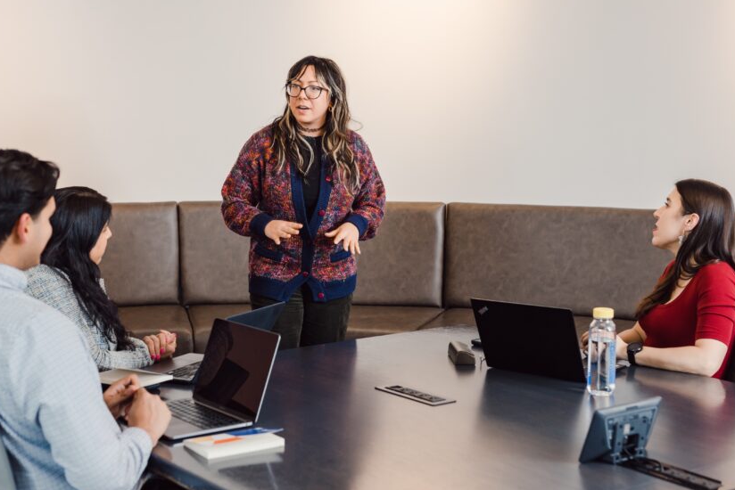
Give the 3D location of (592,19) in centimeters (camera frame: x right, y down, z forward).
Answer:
(115, -116, 473)

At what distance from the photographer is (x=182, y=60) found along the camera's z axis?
4.91 meters

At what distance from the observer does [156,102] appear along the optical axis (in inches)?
193

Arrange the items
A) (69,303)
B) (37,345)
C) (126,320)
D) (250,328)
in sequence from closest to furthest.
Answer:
(37,345), (250,328), (69,303), (126,320)

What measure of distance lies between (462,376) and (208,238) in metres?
2.52

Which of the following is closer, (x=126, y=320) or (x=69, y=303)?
(x=69, y=303)

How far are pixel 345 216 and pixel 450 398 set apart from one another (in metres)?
1.20

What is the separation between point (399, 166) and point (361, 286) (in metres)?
0.75

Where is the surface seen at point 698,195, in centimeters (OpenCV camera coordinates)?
(99, -15, 278)

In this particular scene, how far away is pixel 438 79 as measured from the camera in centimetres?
499

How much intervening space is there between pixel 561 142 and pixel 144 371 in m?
3.03

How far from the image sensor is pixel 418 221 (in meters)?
4.76

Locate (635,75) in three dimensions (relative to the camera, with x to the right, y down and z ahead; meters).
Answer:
(1.36, -0.86, 4.69)

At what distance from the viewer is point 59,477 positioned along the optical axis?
1747 mm

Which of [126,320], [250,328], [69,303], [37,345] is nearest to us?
[37,345]

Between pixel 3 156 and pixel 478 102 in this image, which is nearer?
pixel 3 156

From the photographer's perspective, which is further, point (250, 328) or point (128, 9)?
point (128, 9)

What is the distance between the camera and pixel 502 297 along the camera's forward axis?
465cm

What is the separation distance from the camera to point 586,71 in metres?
4.77

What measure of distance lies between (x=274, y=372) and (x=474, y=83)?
9.33 feet

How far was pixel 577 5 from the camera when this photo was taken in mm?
4752

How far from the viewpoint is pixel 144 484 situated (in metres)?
2.01

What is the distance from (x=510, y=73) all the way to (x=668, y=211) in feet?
7.29
